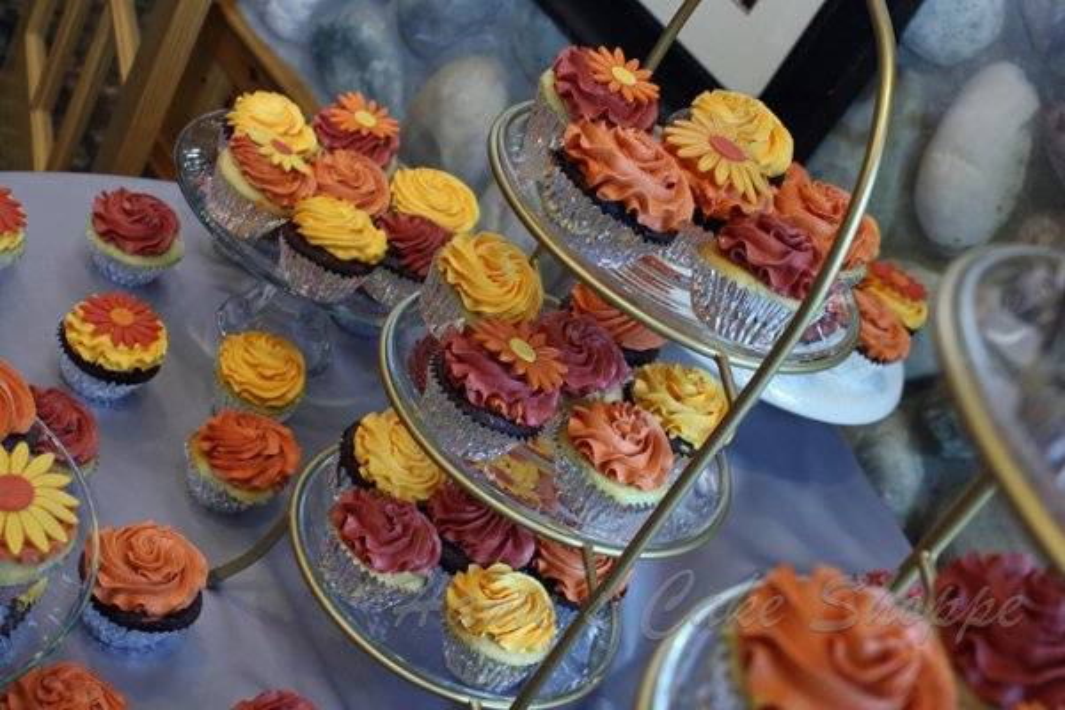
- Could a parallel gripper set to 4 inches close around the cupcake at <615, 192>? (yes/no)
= Yes
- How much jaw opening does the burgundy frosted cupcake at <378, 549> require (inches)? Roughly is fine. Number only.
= 3
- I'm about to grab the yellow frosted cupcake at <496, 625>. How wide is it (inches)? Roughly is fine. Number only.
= 3
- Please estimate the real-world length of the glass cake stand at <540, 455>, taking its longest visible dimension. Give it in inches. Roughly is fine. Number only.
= 7
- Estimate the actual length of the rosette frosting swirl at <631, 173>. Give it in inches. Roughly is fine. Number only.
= 3
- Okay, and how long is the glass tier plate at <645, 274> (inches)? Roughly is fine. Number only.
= 8
